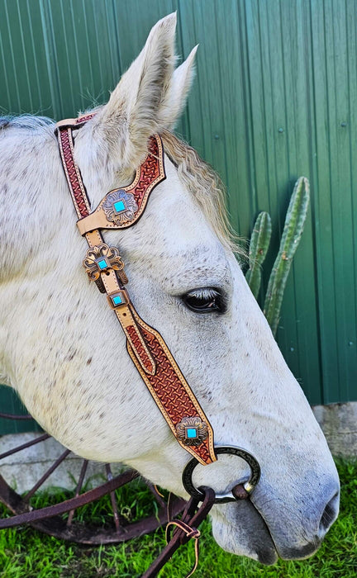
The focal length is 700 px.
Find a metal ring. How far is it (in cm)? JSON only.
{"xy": [223, 496], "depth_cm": 79.1}
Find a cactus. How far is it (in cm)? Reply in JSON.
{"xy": [287, 251], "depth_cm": 134.6}
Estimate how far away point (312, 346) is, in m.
1.466
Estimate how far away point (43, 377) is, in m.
0.759
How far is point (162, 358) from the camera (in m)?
0.746
